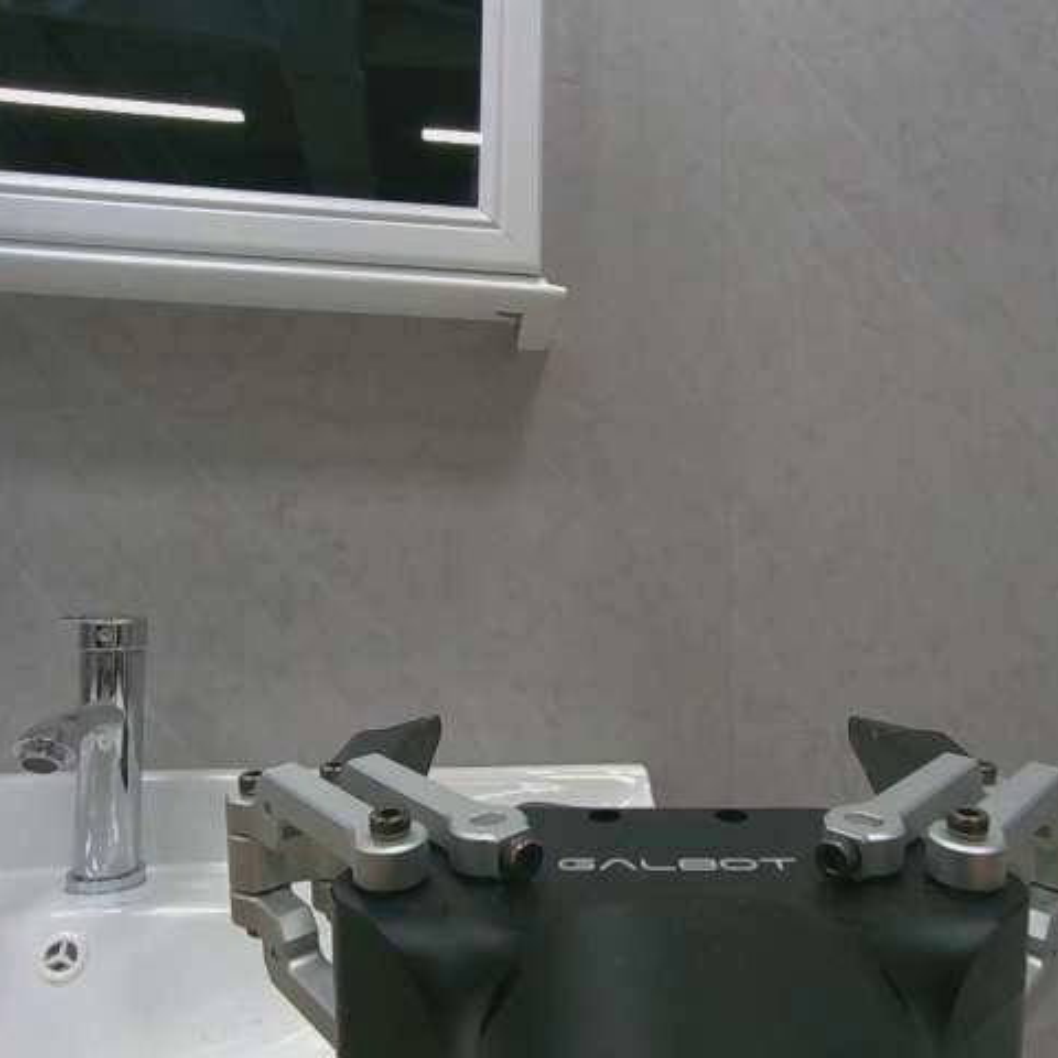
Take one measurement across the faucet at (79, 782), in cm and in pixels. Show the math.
Real span ≈ 19.0 cm
Edges: (78, 891), (81, 618)
Span in pixels = √((81 − 78)² + (891 − 618)²) = 273 px
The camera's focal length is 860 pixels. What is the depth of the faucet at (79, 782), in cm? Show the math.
Distance from the camera = focal length × real span ÷ span in pixels = 860 × 19.0 ÷ 273 = 59.9 cm
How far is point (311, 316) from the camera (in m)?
0.723
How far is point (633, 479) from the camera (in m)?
0.754
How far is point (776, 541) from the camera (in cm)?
76.9
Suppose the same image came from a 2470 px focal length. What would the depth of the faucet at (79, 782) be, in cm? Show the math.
Distance from the camera = focal length × real span ÷ span in pixels = 2470 × 19.0 ÷ 273 = 171.9 cm
